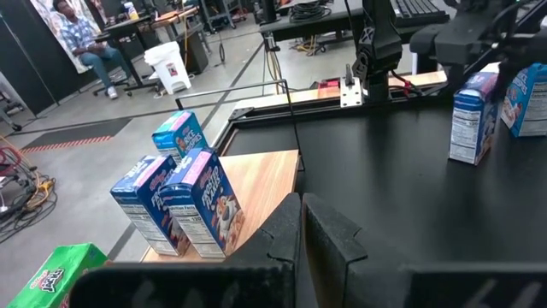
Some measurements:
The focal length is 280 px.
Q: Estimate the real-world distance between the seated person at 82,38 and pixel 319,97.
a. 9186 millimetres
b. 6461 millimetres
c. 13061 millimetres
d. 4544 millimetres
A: d
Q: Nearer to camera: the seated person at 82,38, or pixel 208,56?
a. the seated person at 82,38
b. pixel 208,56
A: a
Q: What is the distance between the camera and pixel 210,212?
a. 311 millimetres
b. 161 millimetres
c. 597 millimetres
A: a
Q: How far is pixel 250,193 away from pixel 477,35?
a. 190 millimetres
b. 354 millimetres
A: b
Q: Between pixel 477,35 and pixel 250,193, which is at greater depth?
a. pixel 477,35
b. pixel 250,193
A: b
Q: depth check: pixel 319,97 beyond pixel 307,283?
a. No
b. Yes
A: b
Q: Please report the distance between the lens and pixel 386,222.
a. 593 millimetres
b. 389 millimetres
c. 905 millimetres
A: b
